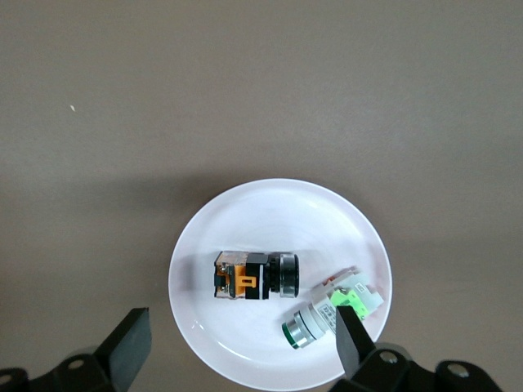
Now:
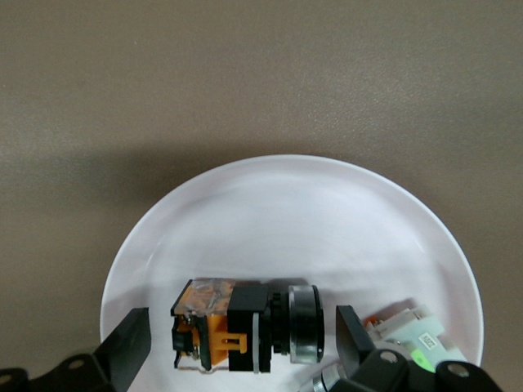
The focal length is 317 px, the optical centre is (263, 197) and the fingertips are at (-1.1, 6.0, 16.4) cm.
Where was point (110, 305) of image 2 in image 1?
[174, 265]
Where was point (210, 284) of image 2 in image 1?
[233, 253]
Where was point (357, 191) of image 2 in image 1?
[321, 200]
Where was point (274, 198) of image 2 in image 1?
[272, 203]
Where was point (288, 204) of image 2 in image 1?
[280, 207]
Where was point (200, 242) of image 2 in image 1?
[227, 229]
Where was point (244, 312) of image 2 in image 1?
[255, 264]
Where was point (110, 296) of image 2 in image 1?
[175, 259]
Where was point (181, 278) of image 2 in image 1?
[216, 250]
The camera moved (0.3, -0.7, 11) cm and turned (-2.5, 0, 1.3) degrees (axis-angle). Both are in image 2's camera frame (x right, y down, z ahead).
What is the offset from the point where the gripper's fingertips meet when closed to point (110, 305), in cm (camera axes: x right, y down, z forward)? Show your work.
In image 1: (174, 265)
Lens distortion: small
Corrected for the turn = (174, 265) rotated by (2.5, 0, -1.3) degrees = (176, 253)
Shift in x = 176 - 110 = 66 px
Pixels from centre = 176 - 263 = -87 px
Depth = (focal length × move right - pixels from centre × move ahead) / shift = (317 × 0.3 - (-87) × 11) / 66 = (95.1 - (-957)) / 66 = 1052.1 / 66 = 15.9 cm
Right of the camera = (x - centre x) × depth / focal length = (110 - 263) × 15.9 / 317 = -7.7 cm
Down from the camera = (y - centre y) × depth / focal length = (305 - 197) × 15.9 / 317 = 5.4 cm
From the fingertips = (right, down, depth) - fingertips = (-7.7, 5.4, 15.9) - (-1.1, 6.0, 16.4) = (-6.6, -0.6, -0.5) cm
Between the fingers? no
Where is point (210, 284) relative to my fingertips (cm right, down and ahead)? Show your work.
In image 1: (233, 253)
Lens distortion: small
Corrected for the turn = (233, 253) rotated by (2.5, 0, -1.3) degrees = (234, 239)
Shift in y = 239 - 284 = -45 px
Pixels from centre = 239 - 197 = 42 px
Depth = (focal length × move down - pixels from centre × move ahead) / shift = (317 × (-0.7) - 42 × 11) / (-45) = (-221.9 - 462) / (-45) = -683.9 / (-45) = 15.2 cm
Right of the camera = (x - centre x) × depth / focal length = (210 - 263) × 15.2 / 317 = -2.5 cm
Down from the camera = (y - centre y) × depth / focal length = (284 - 197) × 15.2 / 317 = 4.2 cm
From the fingertips = (right, down, depth) - fingertips = (-2.5, 4.2, 15.2) - (-1.1, 6.0, 16.4) = (-1.4, -1.8, -1.2) cm
Between the fingers? no
